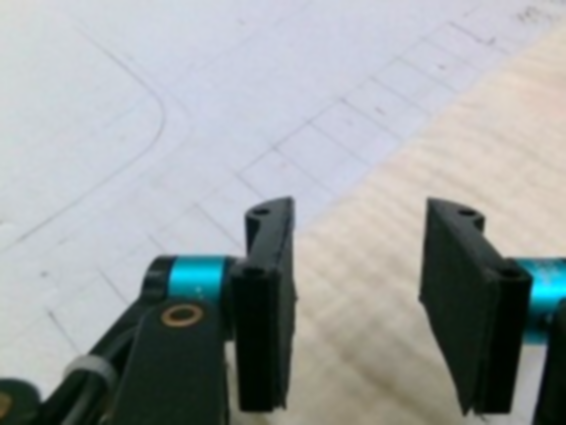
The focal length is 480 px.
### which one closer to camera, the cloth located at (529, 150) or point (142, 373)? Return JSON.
{"answer": "point (142, 373)"}

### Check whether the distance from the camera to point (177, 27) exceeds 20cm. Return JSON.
{"answer": true}

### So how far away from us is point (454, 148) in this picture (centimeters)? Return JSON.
{"answer_cm": 18.1}

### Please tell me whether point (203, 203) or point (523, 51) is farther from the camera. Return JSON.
{"answer": "point (523, 51)"}

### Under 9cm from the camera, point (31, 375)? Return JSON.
{"answer": false}

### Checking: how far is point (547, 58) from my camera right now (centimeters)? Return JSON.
{"answer_cm": 20.5}

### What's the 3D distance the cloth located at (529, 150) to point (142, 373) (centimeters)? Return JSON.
{"answer_cm": 16.7}

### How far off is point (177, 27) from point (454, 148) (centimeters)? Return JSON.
{"answer_cm": 14.7}

